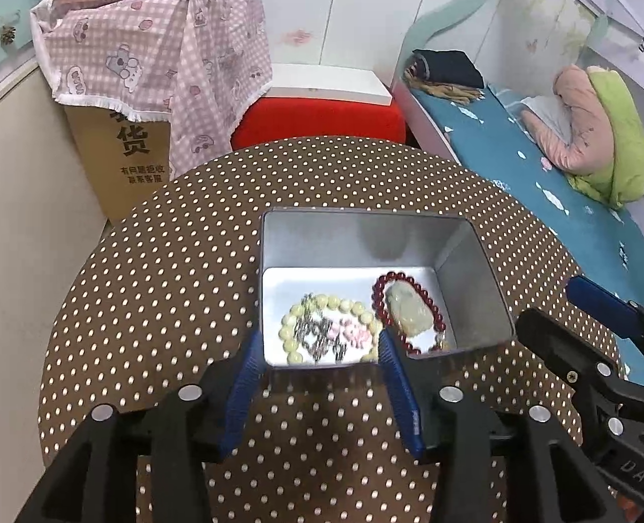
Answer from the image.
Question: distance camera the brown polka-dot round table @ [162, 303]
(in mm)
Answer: Around 211 millimeters.

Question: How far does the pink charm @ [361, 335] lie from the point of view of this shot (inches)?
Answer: It's about 8.5 inches away.

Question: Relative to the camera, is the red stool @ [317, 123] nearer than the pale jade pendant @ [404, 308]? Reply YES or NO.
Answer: NO

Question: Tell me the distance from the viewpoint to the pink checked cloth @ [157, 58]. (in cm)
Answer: The camera is 51.4 centimeters from the pink checked cloth @ [157, 58].

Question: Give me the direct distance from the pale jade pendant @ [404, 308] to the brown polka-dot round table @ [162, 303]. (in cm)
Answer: 18.5 centimeters

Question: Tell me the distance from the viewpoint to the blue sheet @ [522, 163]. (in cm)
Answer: About 99.4 centimeters.

